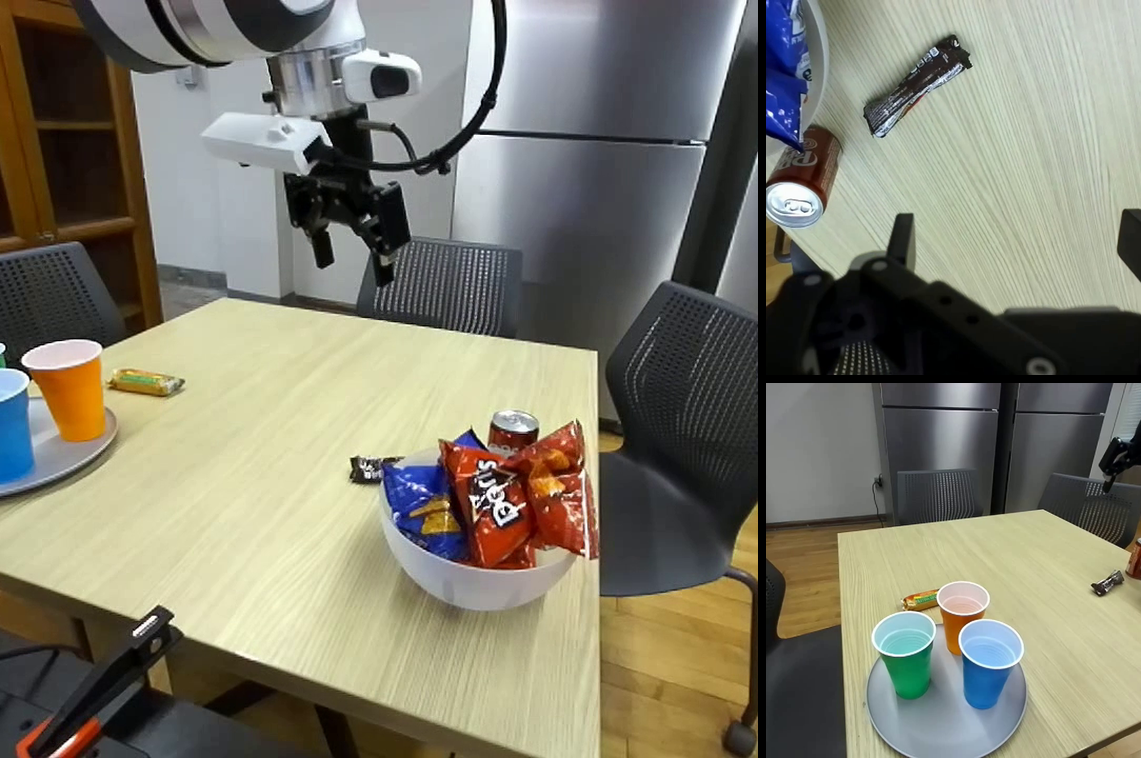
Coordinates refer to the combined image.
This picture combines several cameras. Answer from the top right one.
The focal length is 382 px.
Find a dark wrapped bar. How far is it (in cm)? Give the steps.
Pixel: (916, 87)
Opposite edges: (867, 123), (962, 48)
Span in pixels = √((962 - 867)² + (123 - 48)²) = 121 px
True span ≈ 12.1 cm
Distance from the camera = focal length · true span / span in pixels = 382 · 12.1 / 121 = 38.2 cm
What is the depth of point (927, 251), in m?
0.529
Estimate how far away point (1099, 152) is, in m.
0.450
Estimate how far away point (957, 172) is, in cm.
45.6
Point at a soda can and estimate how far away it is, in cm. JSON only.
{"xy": [810, 169], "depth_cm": 35.4}
